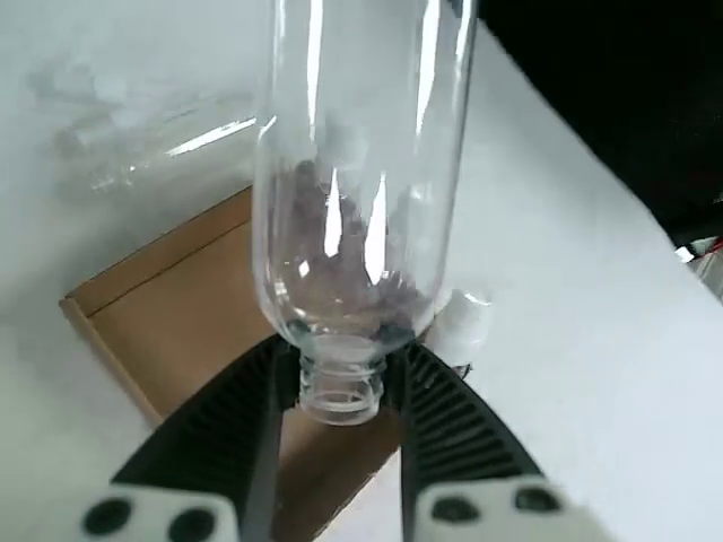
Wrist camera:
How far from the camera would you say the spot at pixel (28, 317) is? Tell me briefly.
10.4 inches from the camera.
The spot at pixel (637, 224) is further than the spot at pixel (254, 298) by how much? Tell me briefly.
5.8 inches.
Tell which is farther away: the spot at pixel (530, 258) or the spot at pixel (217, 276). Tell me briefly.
The spot at pixel (530, 258), by depth.
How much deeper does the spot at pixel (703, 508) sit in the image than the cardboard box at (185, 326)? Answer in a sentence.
Depth difference is 3.5 inches.
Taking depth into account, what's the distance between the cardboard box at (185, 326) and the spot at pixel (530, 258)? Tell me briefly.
Roughly 10.2 inches.
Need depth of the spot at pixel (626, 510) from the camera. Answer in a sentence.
The spot at pixel (626, 510) sits about 14.1 inches away.
